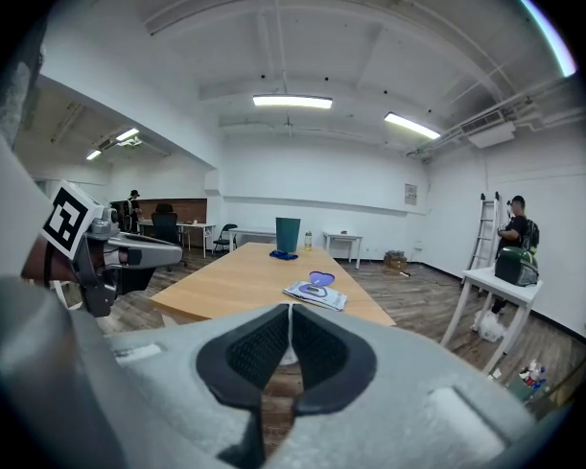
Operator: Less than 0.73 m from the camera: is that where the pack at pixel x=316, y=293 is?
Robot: yes
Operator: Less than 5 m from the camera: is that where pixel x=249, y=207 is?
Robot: yes
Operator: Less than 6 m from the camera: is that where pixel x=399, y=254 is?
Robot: yes
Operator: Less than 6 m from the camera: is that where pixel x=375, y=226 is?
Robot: yes
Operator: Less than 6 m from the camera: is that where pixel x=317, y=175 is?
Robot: yes
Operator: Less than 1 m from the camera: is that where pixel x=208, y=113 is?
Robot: no
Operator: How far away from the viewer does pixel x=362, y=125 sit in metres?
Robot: 2.62
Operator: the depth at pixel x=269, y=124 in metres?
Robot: 2.70
